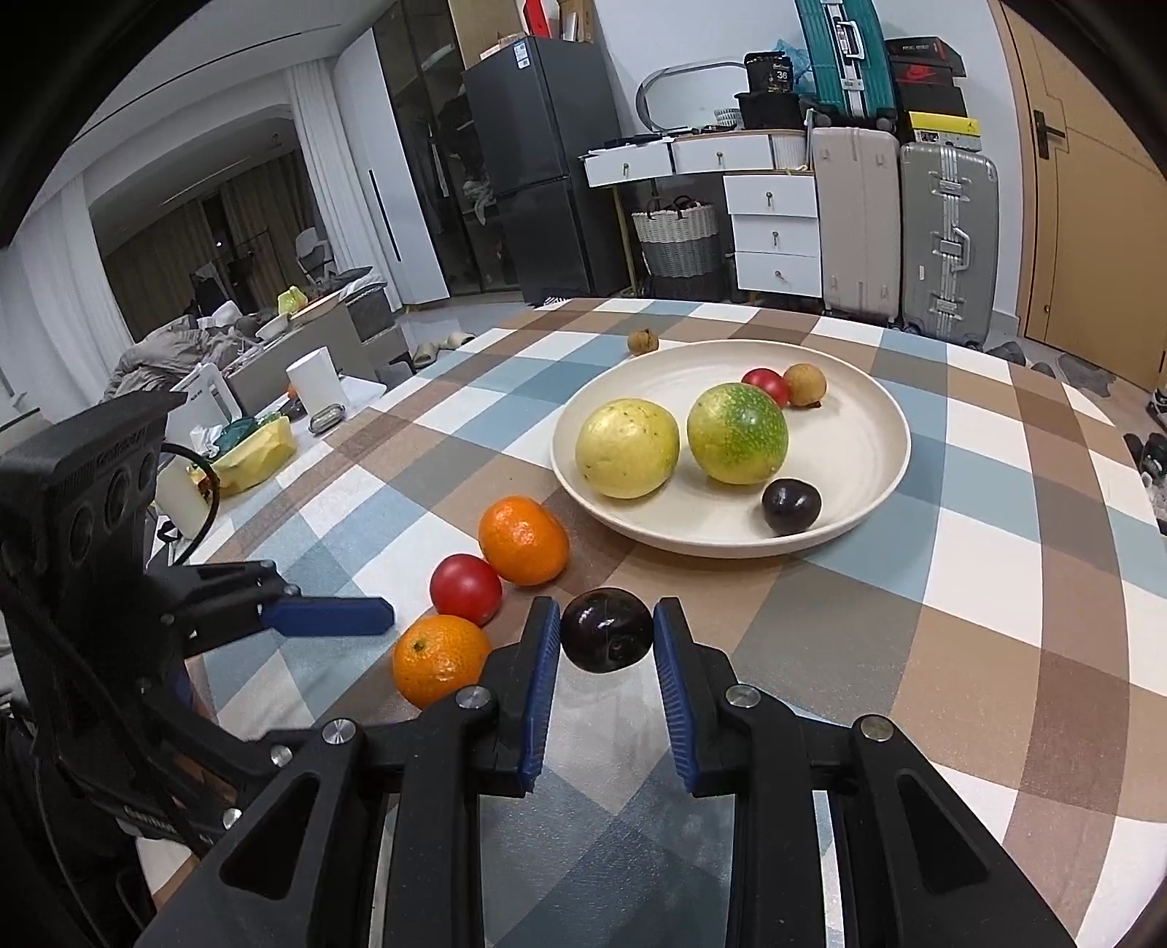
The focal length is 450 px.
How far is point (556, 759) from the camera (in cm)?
13.8
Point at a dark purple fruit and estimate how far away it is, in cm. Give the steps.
Location: (605, 626)
Edge pixels: (606, 588), (606, 671)
Span in the image = 671 − 588 = 83 px
Actual span ≈ 2.4 cm
Distance = focal length × actual span ÷ span in the image = 450 × 2.4 ÷ 83 = 13.0 cm
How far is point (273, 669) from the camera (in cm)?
18.7
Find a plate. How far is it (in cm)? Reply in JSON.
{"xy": [848, 445], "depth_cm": 22.3}
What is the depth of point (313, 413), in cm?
66.8
